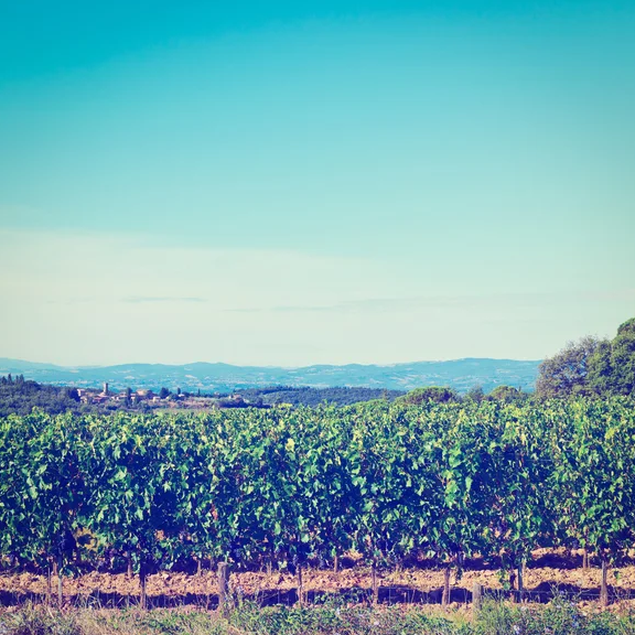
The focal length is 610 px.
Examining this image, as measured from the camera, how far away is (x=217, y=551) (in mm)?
10953

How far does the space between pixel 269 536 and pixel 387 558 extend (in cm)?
222

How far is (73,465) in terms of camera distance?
11171 millimetres

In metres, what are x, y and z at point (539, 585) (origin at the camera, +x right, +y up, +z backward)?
(4.36, -5.27, -12.01)

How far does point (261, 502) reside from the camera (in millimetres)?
11215

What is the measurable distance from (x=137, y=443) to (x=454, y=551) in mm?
6134

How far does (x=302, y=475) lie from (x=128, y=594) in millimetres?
3957

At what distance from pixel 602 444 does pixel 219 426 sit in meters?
7.72

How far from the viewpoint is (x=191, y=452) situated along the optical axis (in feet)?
37.2

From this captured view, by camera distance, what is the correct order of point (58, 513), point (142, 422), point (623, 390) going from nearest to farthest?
point (58, 513)
point (142, 422)
point (623, 390)

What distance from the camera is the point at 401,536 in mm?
11193

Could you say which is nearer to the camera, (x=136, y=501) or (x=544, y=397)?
(x=136, y=501)

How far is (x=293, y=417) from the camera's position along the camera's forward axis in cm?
1442

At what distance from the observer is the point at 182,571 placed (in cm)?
1258

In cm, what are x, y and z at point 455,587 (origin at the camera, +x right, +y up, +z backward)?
(268, -523, -1188)

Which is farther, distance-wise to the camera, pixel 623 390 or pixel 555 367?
pixel 555 367

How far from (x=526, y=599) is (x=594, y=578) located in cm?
213

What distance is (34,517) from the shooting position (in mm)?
10869

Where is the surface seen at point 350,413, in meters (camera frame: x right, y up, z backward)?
(1.00, -2.98, -18.90)

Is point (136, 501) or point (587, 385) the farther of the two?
point (587, 385)

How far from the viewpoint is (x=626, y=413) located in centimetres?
1582

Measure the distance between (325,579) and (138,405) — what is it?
1728 inches

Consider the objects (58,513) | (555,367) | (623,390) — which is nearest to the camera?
(58,513)
